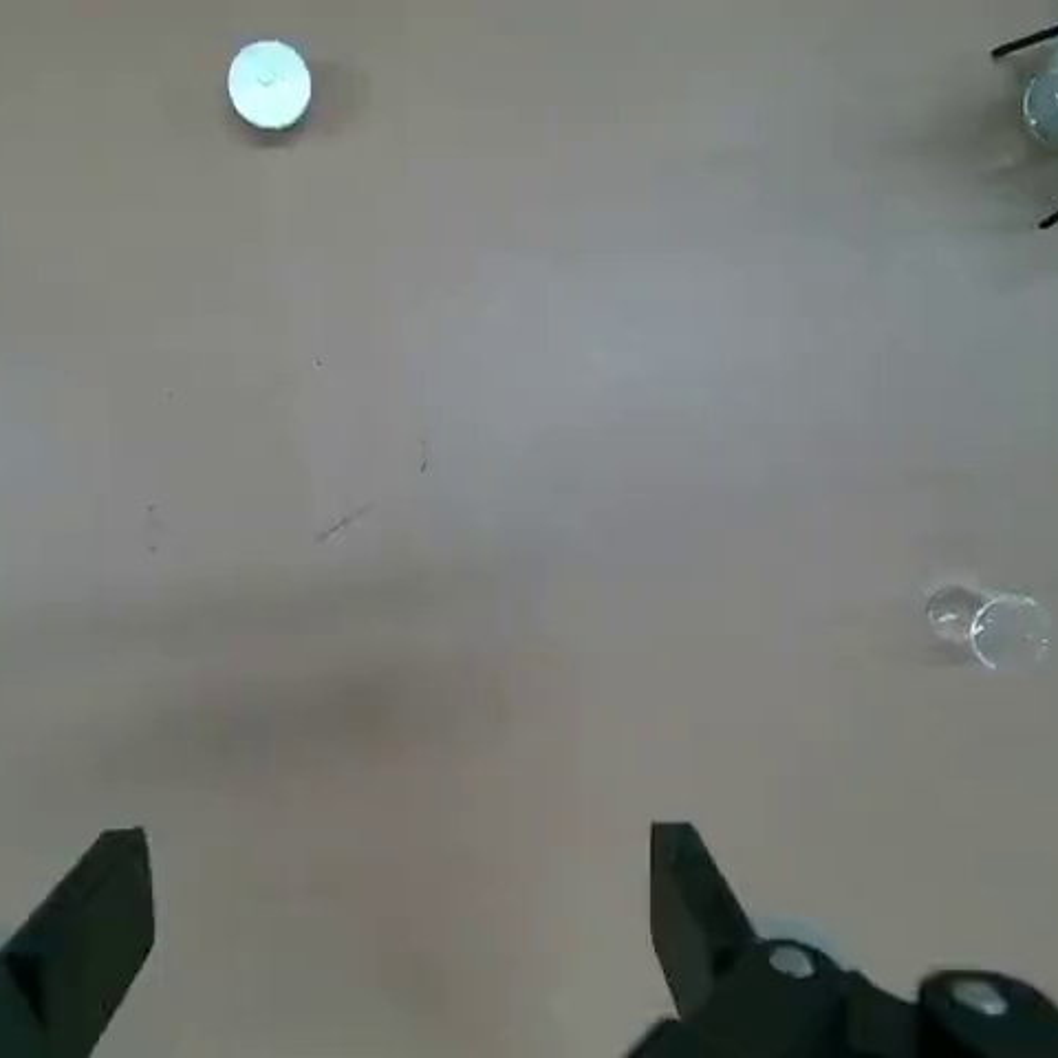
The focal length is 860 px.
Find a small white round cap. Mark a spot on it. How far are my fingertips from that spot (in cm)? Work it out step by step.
Where the fingertips would meet: at (408, 831), depth ≈ 15.6 cm
Small white round cap: at (267, 78), depth ≈ 53.7 cm
Ahead = object depth − fingertip depth = 53.7 − 15.6 = 38.1 cm
Right of the fingertips ≈ -11.0 cm
Down from the fingertips ≈ -34.2 cm
Distance = √(ahead² + right² + down²) = √(38.1² + (-11.0)² + (-34.2)²) = 52.4 cm
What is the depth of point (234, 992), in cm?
63.9
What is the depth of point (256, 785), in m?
0.622
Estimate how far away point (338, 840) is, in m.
0.625
